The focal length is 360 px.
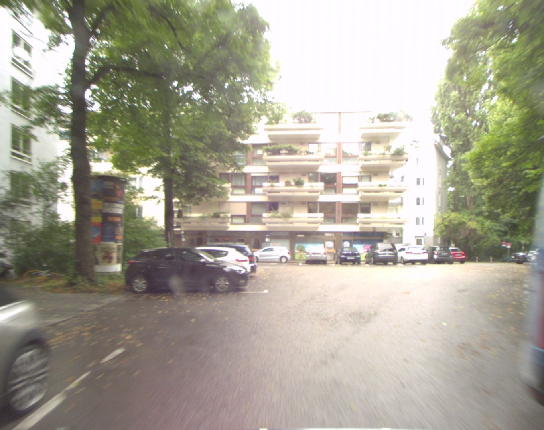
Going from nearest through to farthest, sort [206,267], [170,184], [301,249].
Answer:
[206,267]
[170,184]
[301,249]

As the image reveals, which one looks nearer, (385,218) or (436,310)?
(436,310)

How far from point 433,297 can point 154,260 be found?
8.52m

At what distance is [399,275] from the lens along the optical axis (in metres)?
17.1

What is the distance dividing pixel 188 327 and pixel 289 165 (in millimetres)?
27336

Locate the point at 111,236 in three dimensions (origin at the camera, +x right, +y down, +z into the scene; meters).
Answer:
(-6.28, 0.87, 13.99)

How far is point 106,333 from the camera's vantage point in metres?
6.70

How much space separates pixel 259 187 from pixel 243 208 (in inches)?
98.9

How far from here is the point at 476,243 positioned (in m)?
49.3

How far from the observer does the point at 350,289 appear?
41.0 feet

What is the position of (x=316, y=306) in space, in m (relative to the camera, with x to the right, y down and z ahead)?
(1.13, 2.37, 9.20)

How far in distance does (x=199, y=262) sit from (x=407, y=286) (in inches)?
293

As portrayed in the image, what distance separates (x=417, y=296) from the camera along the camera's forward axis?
10.8 metres

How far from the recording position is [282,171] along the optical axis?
34.5 meters

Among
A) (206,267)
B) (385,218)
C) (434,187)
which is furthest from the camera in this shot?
(434,187)

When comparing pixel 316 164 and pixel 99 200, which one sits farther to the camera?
pixel 316 164

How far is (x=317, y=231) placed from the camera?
36.3 meters

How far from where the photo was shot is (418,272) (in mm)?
19622

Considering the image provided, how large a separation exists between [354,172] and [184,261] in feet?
83.8

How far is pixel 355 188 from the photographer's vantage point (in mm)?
34081

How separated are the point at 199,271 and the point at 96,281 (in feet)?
12.0

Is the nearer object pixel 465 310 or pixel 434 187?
pixel 465 310

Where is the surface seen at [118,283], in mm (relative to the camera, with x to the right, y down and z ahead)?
(-5872, 2627, 13448)
